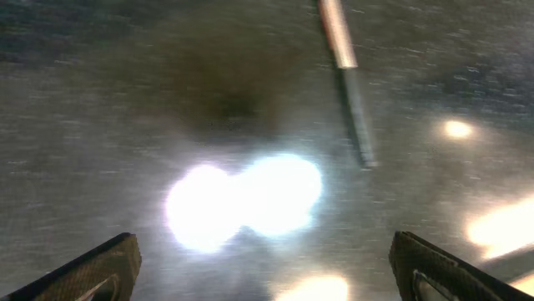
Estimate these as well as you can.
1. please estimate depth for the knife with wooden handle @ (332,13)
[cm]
Approximately 20.6 cm
